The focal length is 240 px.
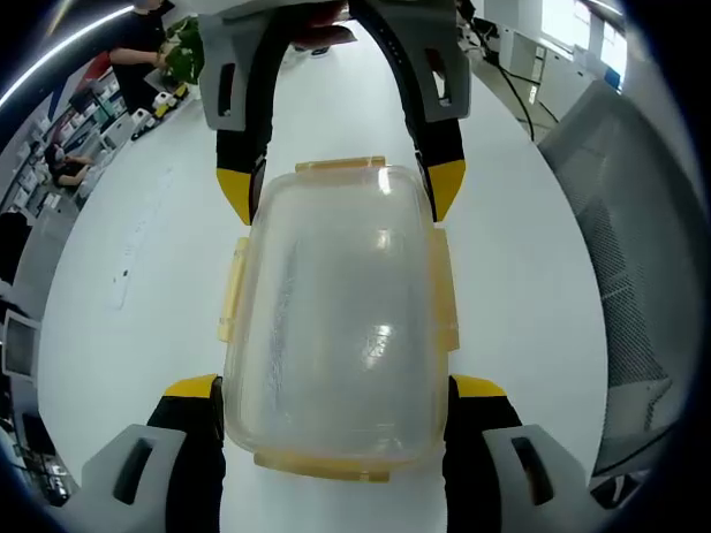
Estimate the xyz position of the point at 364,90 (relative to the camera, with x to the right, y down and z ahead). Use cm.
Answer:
(1.9, -30.6, 34.4)

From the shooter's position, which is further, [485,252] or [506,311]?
[485,252]

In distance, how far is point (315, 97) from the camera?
1.155 feet

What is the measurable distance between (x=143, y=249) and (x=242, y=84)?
314 mm

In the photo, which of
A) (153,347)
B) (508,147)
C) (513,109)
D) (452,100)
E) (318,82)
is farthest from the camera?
(513,109)

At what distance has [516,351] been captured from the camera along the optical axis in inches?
5.87

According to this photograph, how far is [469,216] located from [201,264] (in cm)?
27.2

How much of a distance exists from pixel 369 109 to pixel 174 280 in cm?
34.4

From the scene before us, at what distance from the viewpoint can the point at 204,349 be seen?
0.588 ft

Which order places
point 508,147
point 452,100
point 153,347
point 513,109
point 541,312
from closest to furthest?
point 452,100 → point 541,312 → point 153,347 → point 508,147 → point 513,109

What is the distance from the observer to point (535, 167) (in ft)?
0.744

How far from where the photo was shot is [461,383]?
99 mm

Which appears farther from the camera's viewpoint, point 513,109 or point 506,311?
point 513,109

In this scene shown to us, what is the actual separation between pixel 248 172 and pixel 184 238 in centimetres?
20.6

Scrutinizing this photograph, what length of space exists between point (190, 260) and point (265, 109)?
0.672ft

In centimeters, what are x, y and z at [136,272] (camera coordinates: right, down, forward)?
(-29.9, 0.9, 23.3)

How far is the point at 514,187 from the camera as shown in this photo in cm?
21.6

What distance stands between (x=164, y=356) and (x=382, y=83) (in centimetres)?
52.2

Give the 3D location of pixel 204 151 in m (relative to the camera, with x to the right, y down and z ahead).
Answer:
(-0.260, -0.200, 0.329)

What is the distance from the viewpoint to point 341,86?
36.1 cm

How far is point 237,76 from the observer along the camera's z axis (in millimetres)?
70

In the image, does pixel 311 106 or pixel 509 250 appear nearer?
pixel 509 250

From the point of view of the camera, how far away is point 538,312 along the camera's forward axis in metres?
0.158
